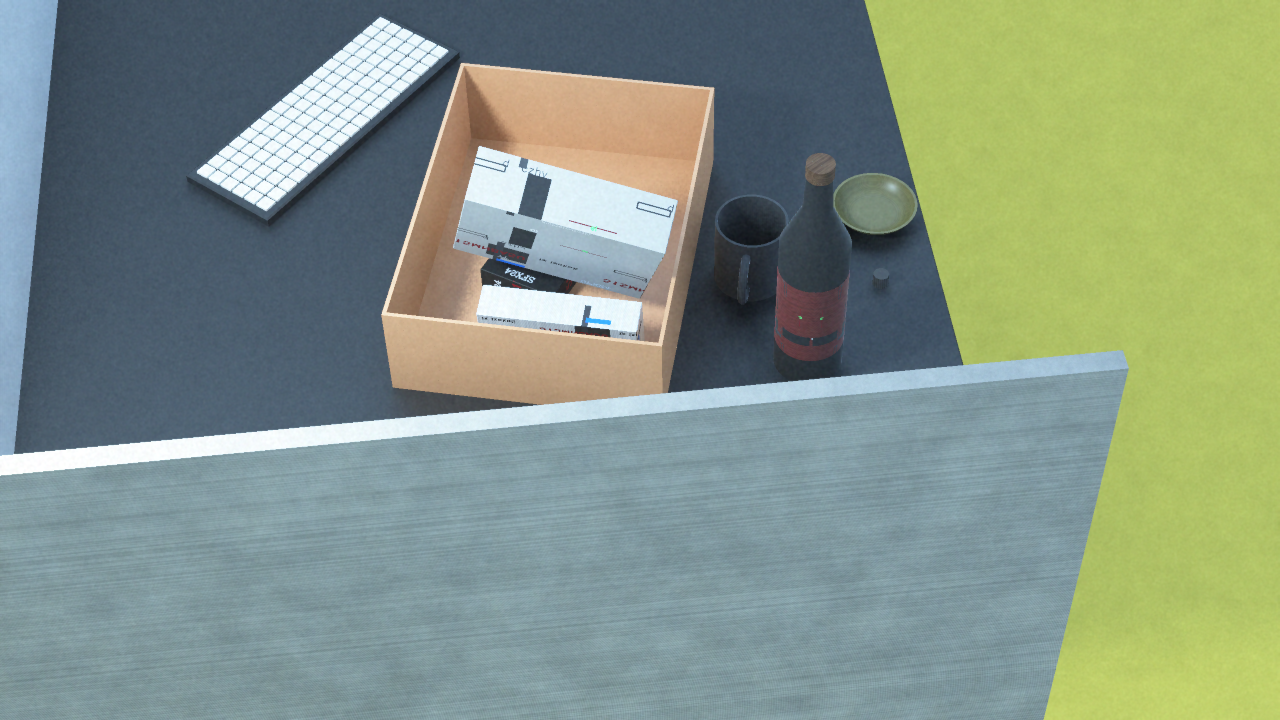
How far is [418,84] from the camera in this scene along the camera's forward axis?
8.828ft

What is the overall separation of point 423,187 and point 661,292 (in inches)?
11.57

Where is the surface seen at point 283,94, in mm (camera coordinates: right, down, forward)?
(-439, -327, 2682)

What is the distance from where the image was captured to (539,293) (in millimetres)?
2334

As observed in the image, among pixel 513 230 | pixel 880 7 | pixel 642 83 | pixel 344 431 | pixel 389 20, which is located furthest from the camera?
pixel 880 7

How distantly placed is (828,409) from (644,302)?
2.271 ft

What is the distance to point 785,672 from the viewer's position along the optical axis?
2101 mm

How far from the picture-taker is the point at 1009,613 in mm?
2065

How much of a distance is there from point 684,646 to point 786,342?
17.12 inches

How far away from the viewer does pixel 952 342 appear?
2.424 meters

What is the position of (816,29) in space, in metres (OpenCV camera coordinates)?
(0.224, -0.420, 2.768)

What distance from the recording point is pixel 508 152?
262.6cm

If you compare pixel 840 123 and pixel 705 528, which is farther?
pixel 840 123

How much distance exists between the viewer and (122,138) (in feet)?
8.714

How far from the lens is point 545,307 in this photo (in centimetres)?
232.4

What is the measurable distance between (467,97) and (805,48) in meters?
0.448

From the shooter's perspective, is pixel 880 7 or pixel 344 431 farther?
pixel 880 7
